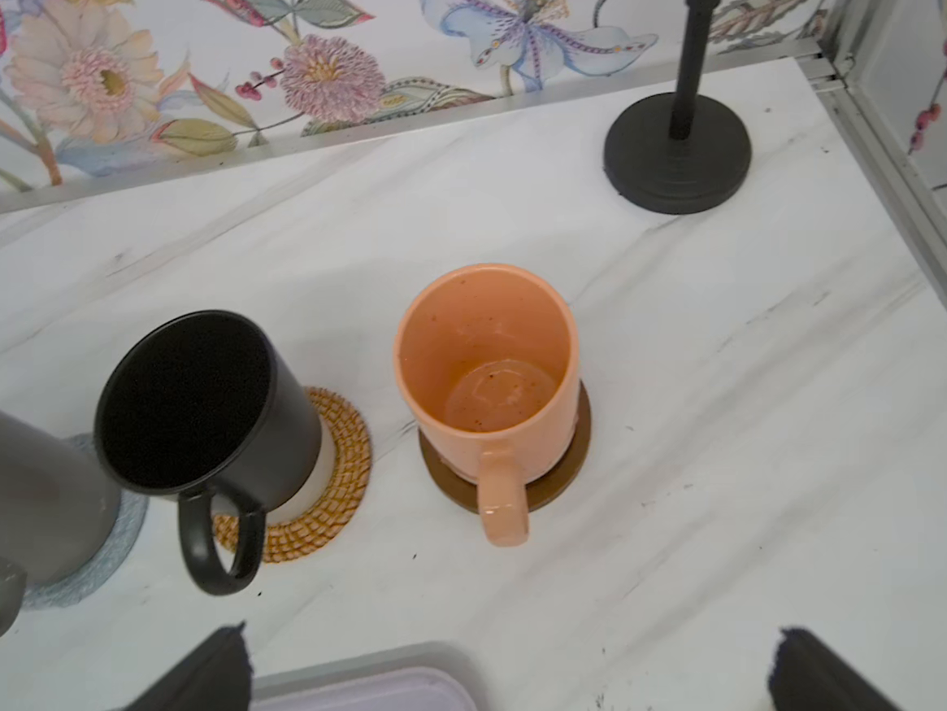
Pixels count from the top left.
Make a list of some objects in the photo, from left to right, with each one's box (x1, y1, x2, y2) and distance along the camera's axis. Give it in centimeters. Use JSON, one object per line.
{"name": "light blue coaster", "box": [22, 434, 148, 610], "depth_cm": 33.7}
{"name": "black mug", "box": [93, 311, 332, 595], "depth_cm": 31.4}
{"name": "woven coaster", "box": [214, 386, 372, 563], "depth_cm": 33.1}
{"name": "orange mug", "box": [393, 264, 580, 547], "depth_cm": 33.7}
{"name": "brown wooden coaster", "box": [419, 384, 593, 513], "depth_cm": 32.0}

